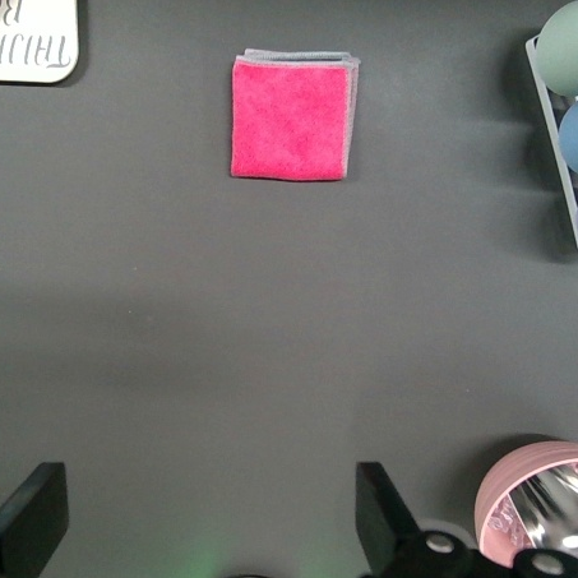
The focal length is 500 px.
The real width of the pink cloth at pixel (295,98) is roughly 12.0 cm.
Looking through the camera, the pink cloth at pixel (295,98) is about 49.6 cm away.
